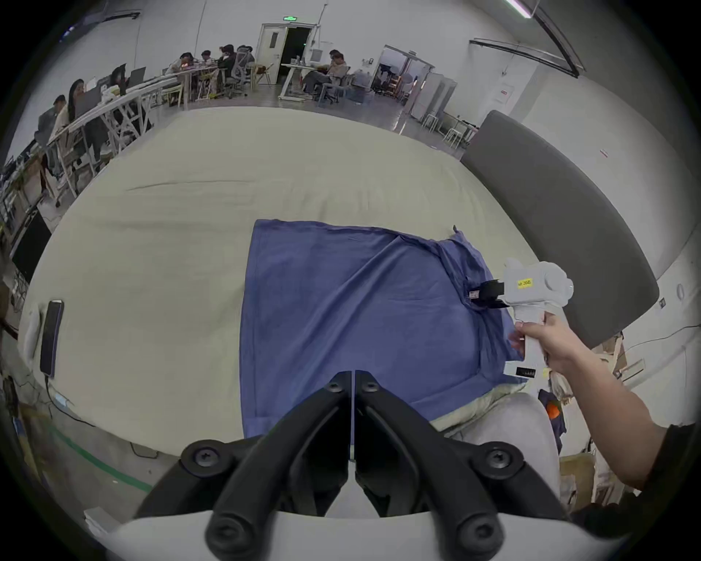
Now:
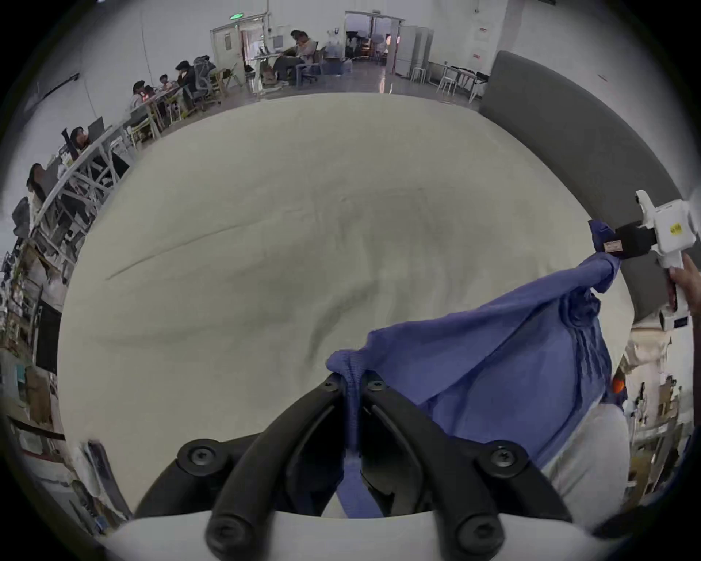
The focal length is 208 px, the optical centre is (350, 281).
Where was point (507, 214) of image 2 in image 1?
[436, 224]
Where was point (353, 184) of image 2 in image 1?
[324, 178]
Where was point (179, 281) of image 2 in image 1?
[190, 200]
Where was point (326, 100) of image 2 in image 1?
[333, 122]
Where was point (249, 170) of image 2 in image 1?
[258, 153]
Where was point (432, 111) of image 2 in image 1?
[414, 151]
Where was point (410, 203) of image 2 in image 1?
[358, 197]
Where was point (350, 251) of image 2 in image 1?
[305, 210]
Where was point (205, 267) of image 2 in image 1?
[211, 196]
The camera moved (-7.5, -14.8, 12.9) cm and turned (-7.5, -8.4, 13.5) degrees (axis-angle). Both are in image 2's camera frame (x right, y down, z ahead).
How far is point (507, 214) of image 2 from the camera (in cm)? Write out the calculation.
In image 1: (436, 224)
Lens distortion: too large to triangulate
Depth ≈ 36.3 cm
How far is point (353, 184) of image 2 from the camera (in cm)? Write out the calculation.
In image 1: (324, 178)
Lens distortion: too large to triangulate
Depth ≈ 36.2 cm
